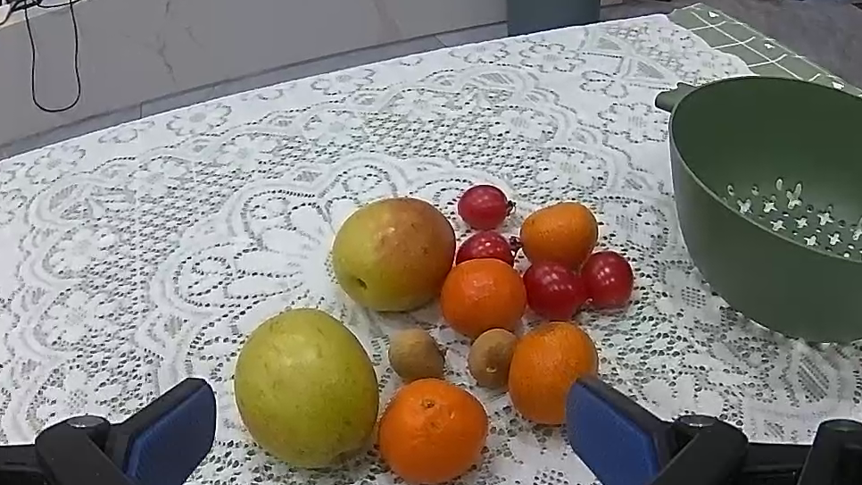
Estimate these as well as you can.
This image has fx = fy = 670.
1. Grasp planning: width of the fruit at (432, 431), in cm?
approx. 4.8 cm
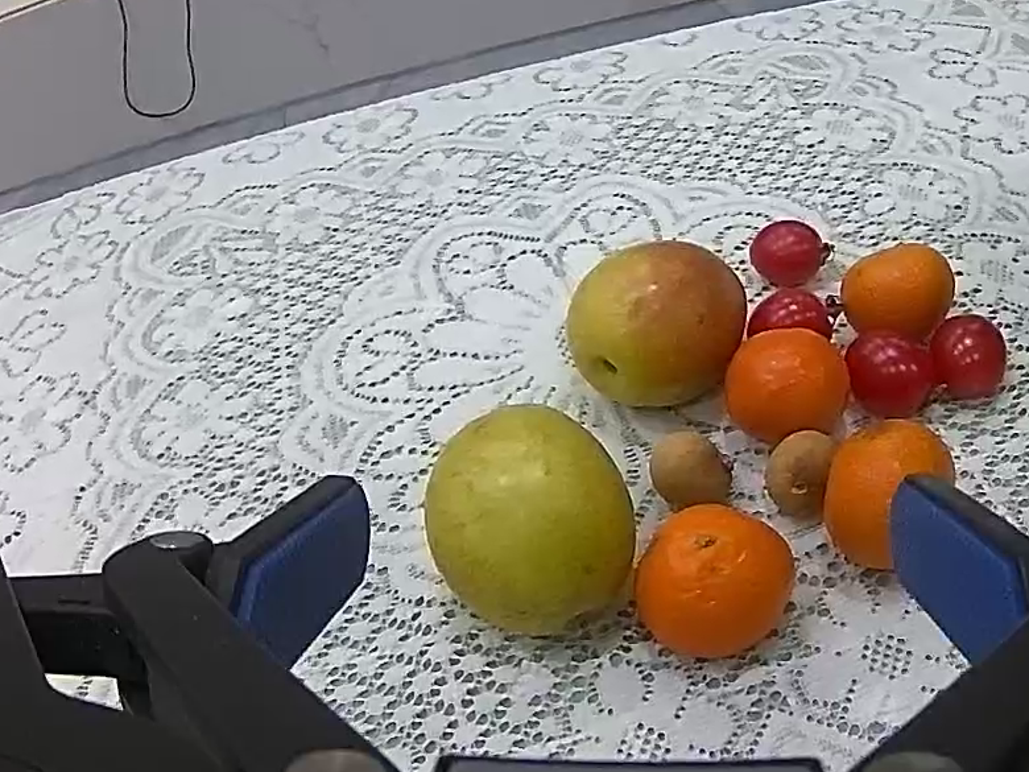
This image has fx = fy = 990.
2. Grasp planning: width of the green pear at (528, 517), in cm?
approx. 6.2 cm
